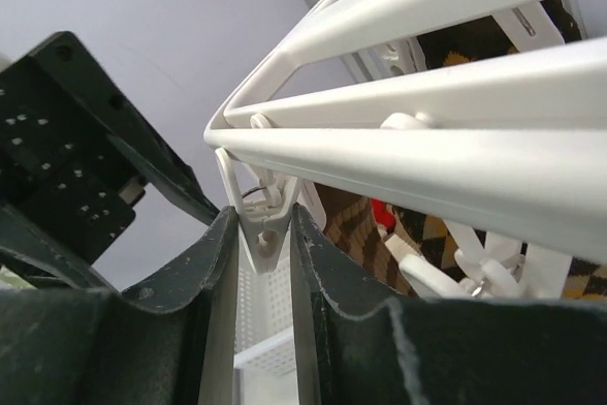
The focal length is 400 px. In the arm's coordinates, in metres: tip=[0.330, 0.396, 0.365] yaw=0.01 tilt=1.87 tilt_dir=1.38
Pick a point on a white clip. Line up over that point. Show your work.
White clip: at (263, 218)
Going straight down, the gripper lands at: (268, 216)
Gap right in the picture ≈ -0.002 m
Gap up in the picture ≈ -0.001 m
Picture right, in the arm's axes = (cos(yaw), sin(yaw)) = (cos(0.01), sin(0.01)) = (1.000, 0.010)
Picture up, in the arm's axes = (-sin(yaw), cos(yaw)) = (-0.010, 1.000)
Move = gap right × picture right + gap up × picture up = -0.002 × (1.000, 0.010) + (-0.001) × (-0.010, 1.000) = (-0.002, -0.001) m
Target = tip + move = (0.330, 0.396) + (-0.002, -0.001) = (0.328, 0.395) m
Distance to move = √((-0.002)² + (-0.001)²) = 0.002 m
Lined up to begin with (within 0.02 m)? 0.002 < 0.02, so yes
